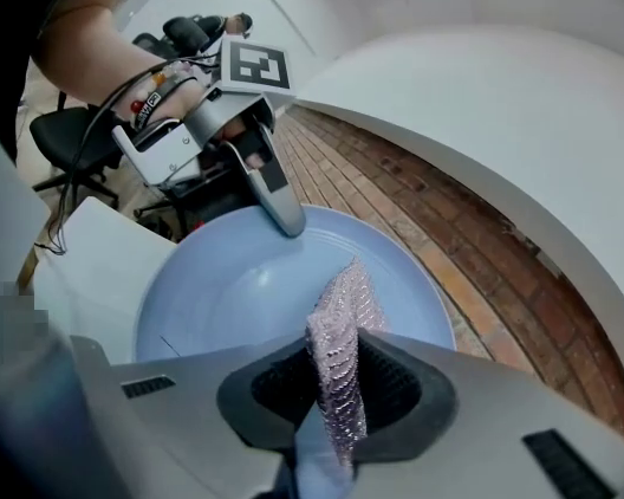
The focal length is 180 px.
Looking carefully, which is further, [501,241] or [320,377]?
[501,241]

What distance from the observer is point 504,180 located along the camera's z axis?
0.621 feet

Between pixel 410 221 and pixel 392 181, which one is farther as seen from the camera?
pixel 392 181

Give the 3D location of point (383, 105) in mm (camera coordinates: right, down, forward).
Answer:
(223, -484, 467)

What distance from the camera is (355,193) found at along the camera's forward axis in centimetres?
58.7

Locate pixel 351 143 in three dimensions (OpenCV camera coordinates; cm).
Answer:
(17.3, -49.6, 74.6)

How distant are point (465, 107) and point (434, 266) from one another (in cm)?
40.5

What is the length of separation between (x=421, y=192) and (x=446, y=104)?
0.830 ft

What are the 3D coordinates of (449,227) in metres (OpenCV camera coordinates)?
(0.321, -0.050, 0.344)

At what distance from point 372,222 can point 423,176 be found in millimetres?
211

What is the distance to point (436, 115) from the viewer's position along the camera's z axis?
0.313 metres

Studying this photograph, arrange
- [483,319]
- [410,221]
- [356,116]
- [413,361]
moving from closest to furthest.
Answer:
[413,361]
[483,319]
[410,221]
[356,116]

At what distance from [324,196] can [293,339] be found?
65.0cm

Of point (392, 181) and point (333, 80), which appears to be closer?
point (392, 181)

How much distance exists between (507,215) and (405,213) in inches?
9.75

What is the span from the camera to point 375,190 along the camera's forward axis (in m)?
0.535

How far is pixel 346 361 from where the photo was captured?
0.084 meters

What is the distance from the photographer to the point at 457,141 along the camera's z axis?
0.856 ft

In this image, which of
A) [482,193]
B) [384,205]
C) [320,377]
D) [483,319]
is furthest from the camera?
[384,205]

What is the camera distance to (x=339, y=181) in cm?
67.1

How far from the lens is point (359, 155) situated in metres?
0.669

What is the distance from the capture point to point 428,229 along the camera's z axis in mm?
377

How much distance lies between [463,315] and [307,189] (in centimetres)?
73.0
